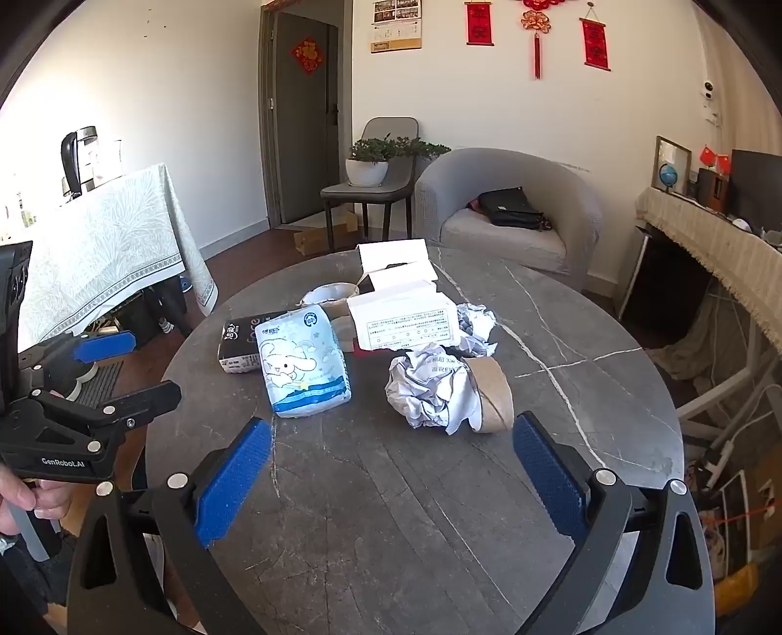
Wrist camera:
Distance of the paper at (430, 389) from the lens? It's 17.4 cm away.
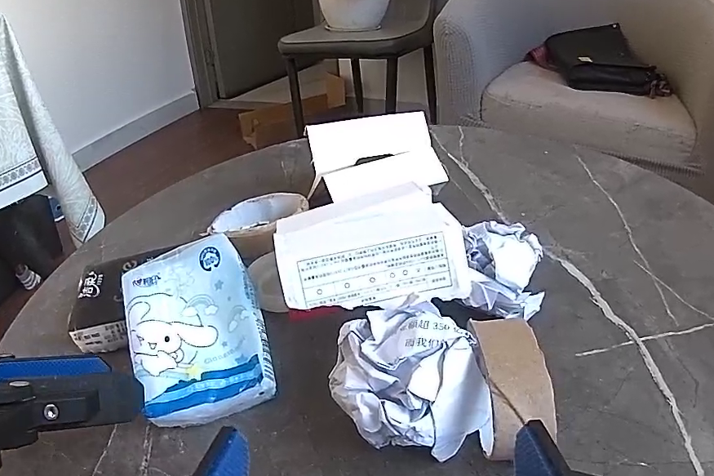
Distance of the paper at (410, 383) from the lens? It's 15.8 cm away.
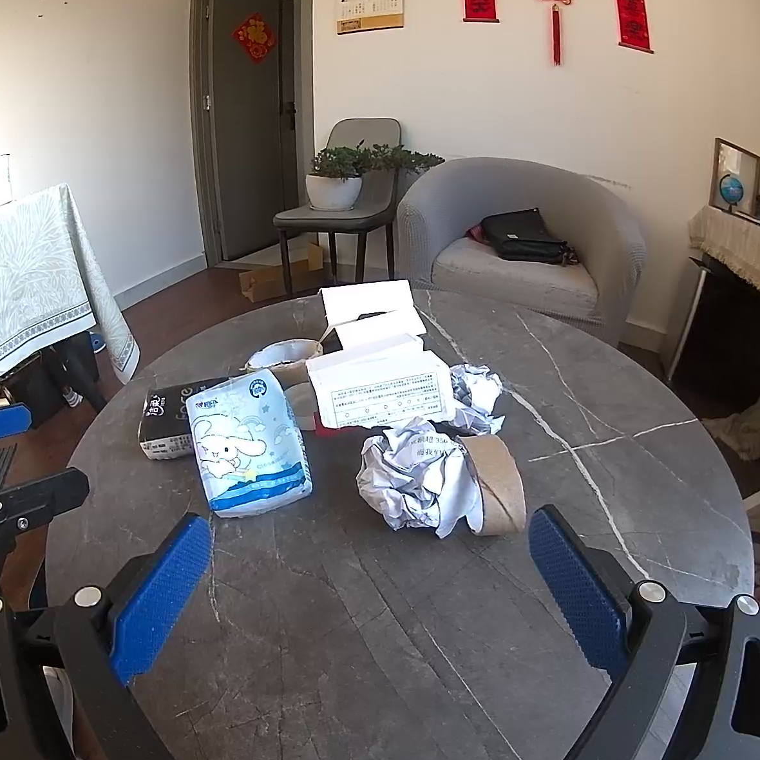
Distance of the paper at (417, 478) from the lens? It's 17.7 cm away.
